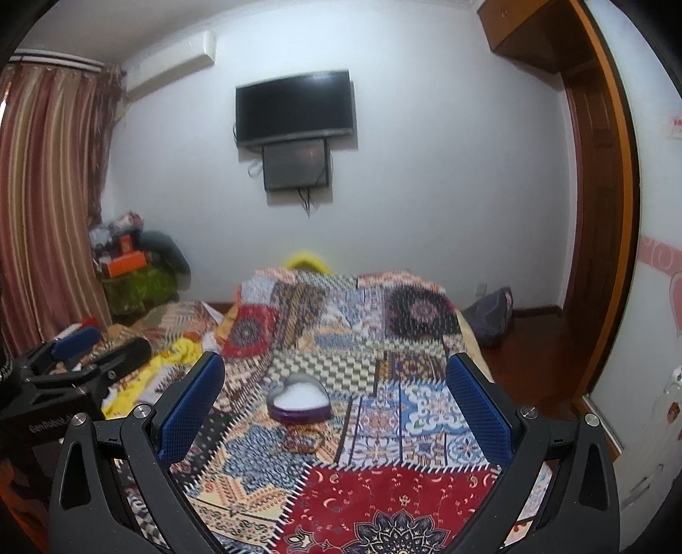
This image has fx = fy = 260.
Can you tell me whether pixel (252,350) or the patchwork spread near (383,489) is closer to the camera? Tell me briefly.

The nearer one is the patchwork spread near (383,489).

closer to camera: pixel (285,266) or pixel (440,452)? Tell me briefly.

That would be pixel (440,452).

Is pixel (286,70) in front of pixel (489,279), as seen from the camera?

Yes

ok so pixel (202,100) and pixel (463,348), which one is further away from the camera in this shot
Tell me briefly.

pixel (202,100)

How far from the patchwork spread near (383,489) is pixel (463,348)? Tell me briefly.

Roughly 21.8 in.

